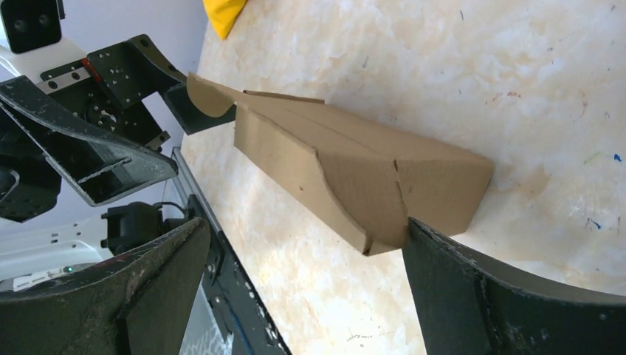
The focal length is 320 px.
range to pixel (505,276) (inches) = 3.2
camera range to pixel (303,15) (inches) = 14.9
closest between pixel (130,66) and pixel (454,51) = pixel (454,51)
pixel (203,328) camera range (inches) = 21.6
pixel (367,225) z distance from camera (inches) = 5.2
